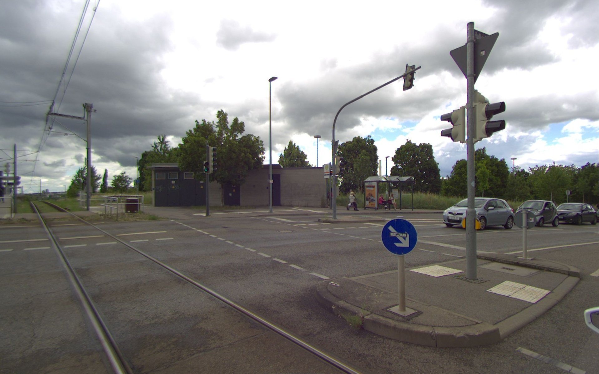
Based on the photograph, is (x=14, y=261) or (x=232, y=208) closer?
(x=14, y=261)

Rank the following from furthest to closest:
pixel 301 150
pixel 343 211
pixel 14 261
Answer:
1. pixel 301 150
2. pixel 343 211
3. pixel 14 261

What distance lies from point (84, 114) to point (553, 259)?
3150 centimetres

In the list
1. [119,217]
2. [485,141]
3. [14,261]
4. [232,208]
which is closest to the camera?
[485,141]

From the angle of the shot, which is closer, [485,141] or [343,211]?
[485,141]

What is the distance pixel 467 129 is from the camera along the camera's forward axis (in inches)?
208

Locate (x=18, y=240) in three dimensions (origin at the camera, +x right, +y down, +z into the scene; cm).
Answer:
(-944, 164, 1025)

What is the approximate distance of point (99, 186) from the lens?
194ft

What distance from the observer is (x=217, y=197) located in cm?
2818

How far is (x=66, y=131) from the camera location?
25059mm

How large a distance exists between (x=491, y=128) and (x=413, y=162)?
40929 millimetres

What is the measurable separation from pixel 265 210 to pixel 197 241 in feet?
35.6

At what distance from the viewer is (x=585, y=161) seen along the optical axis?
5645 centimetres

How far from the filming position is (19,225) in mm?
13569

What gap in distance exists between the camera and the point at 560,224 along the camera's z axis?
17720 mm

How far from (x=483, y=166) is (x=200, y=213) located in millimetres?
35056

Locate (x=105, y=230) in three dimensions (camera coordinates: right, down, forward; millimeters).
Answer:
(-7822, 1587, 12249)

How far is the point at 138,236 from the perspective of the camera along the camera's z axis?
1075 centimetres

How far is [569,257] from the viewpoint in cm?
788

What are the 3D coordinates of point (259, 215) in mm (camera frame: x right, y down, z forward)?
(-2451, 1457, 17662)

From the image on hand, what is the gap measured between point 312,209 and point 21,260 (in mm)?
16013

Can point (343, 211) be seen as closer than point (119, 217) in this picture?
No

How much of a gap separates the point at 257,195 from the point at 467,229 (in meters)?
23.5
